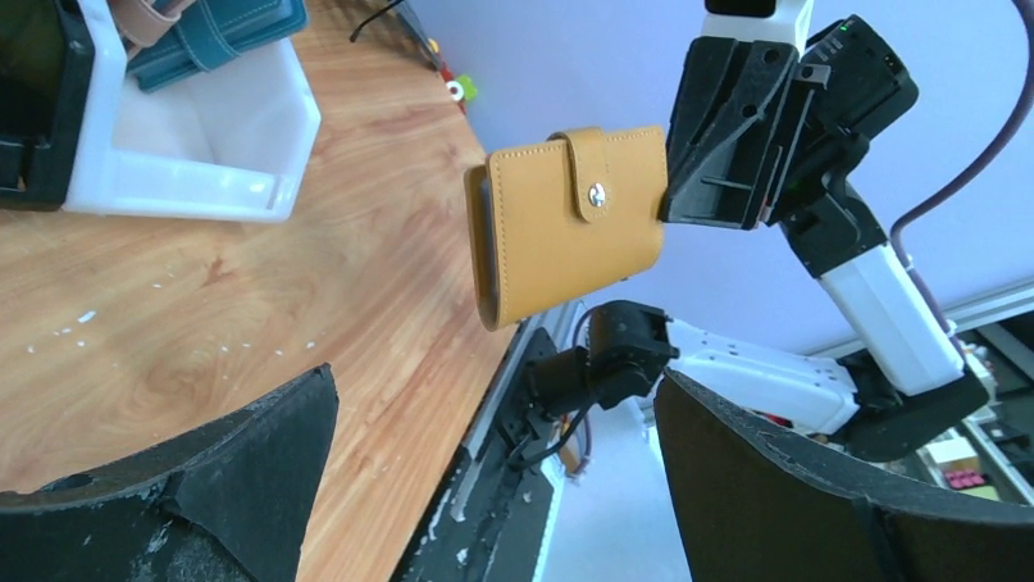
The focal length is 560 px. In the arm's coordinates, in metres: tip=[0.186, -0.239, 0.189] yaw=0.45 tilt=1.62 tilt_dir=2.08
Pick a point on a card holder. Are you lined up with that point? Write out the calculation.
Card holder: at (564, 195)
Where the gripper would land if lowered straight down: (147, 533)
Gap right in the picture ≈ 0.034 m
Gap up in the picture ≈ 0.114 m
Picture right, in the arm's axes = (cos(yaw), sin(yaw)) = (cos(0.45), sin(0.45)) = (0.900, 0.435)
Picture up, in the arm's axes = (-sin(yaw), cos(yaw)) = (-0.435, 0.900)
Move = gap right · picture right + gap up · picture up = 0.034 · (0.900, 0.435) + 0.114 · (-0.435, 0.900) = (-0.019, 0.117) m
New position = tip + move = (0.186, -0.239) + (-0.019, 0.117) = (0.167, -0.122) m
Length of the move = √((-0.019)² + 0.117²) = 0.119 m
Lined up (within 0.02 m)? 0.119 ≥ 0.02, so no
